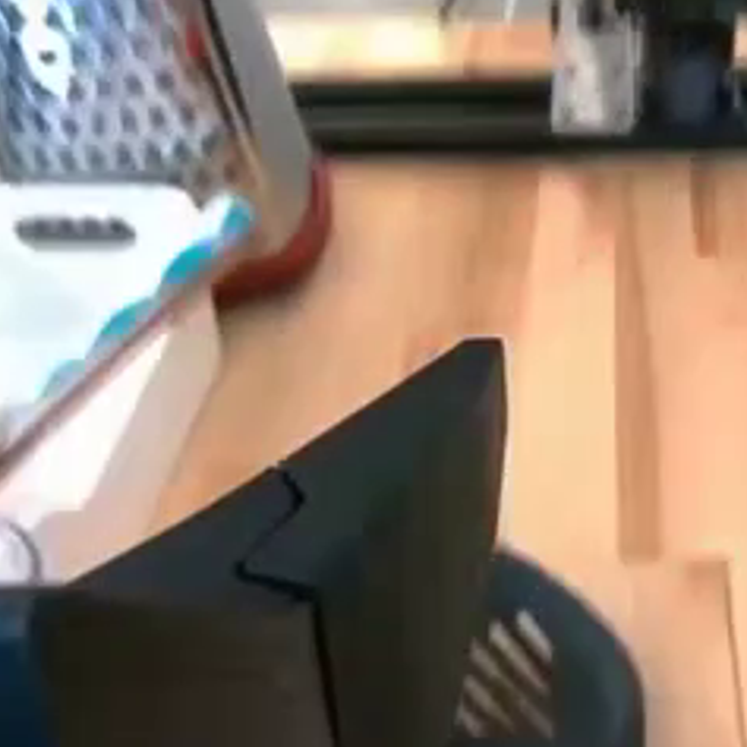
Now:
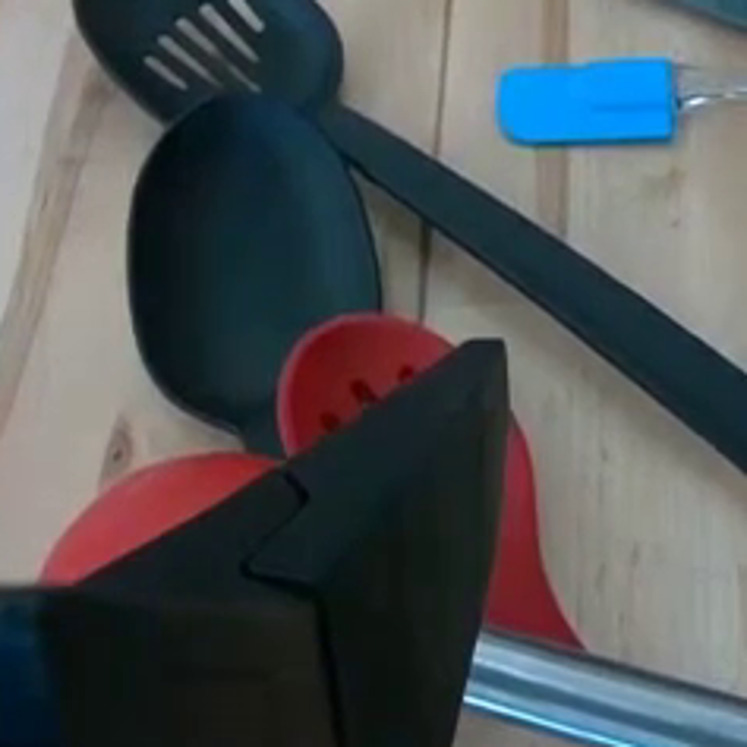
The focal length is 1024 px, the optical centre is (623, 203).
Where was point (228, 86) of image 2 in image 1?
[517, 722]
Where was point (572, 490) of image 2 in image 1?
out of view
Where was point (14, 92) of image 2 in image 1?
hidden
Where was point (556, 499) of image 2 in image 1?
out of view
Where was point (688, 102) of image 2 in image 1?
out of view
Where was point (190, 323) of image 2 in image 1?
out of view
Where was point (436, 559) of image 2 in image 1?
on the gripper
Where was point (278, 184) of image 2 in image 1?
out of view
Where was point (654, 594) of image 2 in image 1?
out of view
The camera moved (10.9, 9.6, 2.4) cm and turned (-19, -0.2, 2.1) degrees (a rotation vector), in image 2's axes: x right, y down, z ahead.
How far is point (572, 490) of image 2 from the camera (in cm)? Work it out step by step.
Same point in image 1: out of view, so can't triangulate
Depth ≈ 27.5 cm
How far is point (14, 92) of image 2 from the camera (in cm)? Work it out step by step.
Same point in image 1: hidden, so can't triangulate
Depth ≈ 36.3 cm
